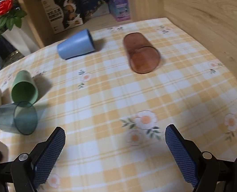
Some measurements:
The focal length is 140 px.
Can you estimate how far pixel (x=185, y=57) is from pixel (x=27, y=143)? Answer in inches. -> ~16.8 in
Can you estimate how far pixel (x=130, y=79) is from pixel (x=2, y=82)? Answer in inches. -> ~19.7 in
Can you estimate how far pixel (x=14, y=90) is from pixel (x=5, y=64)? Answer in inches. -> ~20.5 in
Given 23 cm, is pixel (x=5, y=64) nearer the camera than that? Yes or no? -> No
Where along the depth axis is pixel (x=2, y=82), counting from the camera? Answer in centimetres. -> ~40.3 cm
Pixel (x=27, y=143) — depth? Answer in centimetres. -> ~22.7 cm
